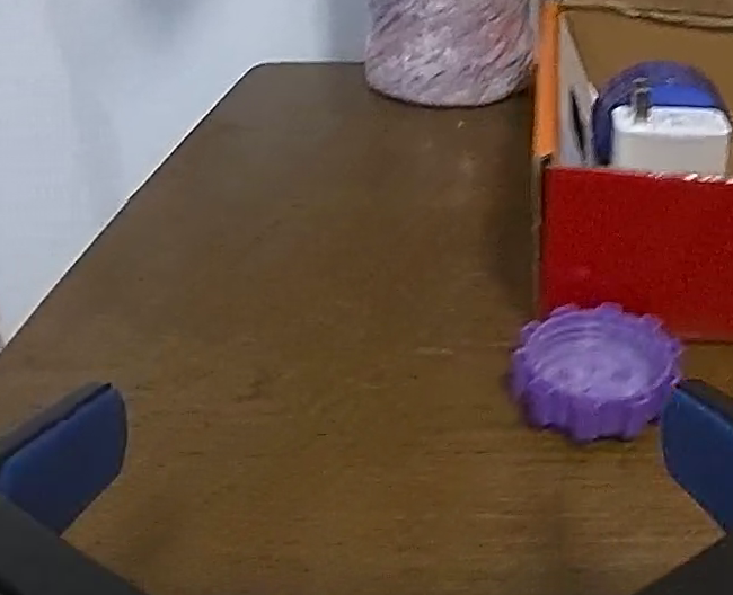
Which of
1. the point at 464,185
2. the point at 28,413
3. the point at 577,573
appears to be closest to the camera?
the point at 577,573

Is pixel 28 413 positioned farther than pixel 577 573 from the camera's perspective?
Yes

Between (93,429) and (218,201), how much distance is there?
0.297 meters

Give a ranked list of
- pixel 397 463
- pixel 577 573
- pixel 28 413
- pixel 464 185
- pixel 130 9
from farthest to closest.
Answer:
pixel 130 9 > pixel 464 185 > pixel 28 413 > pixel 397 463 > pixel 577 573

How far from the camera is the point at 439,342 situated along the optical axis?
0.309 meters

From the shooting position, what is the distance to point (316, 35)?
0.610 m

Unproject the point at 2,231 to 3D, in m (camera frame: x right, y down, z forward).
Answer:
(-0.363, -0.057, 0.783)

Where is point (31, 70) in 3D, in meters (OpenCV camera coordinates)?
(-0.296, -0.191, 0.676)

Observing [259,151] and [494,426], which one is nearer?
[494,426]

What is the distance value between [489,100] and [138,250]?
23.9 cm

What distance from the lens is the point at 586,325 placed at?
276mm

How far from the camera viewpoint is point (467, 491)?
246 millimetres

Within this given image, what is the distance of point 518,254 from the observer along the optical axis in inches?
14.04

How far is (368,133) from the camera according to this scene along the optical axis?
475 mm

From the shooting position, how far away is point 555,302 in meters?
0.293

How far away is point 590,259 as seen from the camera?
0.279m

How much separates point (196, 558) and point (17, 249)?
0.646 m

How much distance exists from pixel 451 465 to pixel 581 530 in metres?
0.046

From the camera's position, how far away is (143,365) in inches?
12.02

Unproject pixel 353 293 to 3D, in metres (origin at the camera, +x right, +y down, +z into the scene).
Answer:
(-0.005, -0.002, 0.340)

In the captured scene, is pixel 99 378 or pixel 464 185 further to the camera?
pixel 464 185

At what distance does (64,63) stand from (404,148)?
1.208 feet

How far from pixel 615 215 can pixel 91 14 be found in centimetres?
52.2
